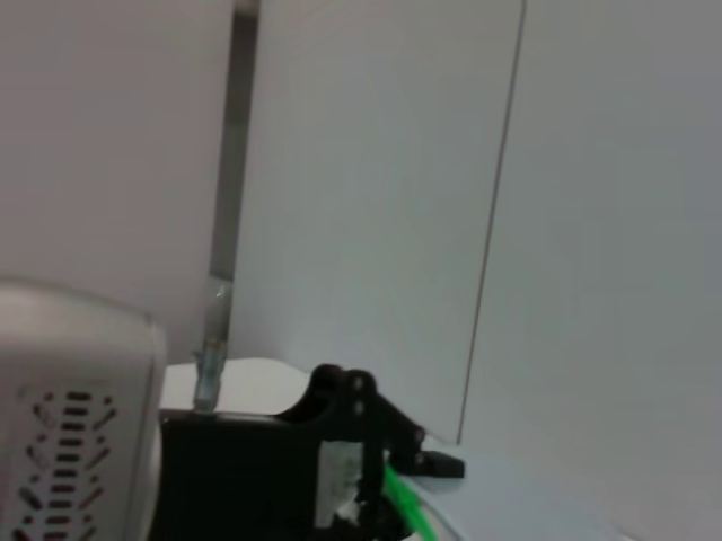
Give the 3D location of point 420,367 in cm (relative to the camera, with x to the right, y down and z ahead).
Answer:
(5.0, 9.4, 67.0)

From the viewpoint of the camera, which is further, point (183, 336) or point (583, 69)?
point (183, 336)

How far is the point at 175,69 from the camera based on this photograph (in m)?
0.850

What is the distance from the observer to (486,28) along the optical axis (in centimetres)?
60.4

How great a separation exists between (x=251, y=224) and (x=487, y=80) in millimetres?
427

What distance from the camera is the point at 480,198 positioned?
0.610 m

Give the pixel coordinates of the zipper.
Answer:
(401, 496)

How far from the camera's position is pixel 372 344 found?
2.383ft

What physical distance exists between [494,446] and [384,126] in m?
0.336

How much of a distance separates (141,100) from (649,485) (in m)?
0.683

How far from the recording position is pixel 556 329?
0.553 metres

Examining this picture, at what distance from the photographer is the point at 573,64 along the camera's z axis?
1.772 ft

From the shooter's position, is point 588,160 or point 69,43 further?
point 69,43

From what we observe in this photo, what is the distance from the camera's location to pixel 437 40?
0.649m

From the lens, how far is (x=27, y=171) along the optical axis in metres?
0.757

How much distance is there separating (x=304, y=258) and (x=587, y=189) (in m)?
0.387

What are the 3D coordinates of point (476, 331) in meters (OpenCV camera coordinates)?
(0.097, 0.054, 0.617)
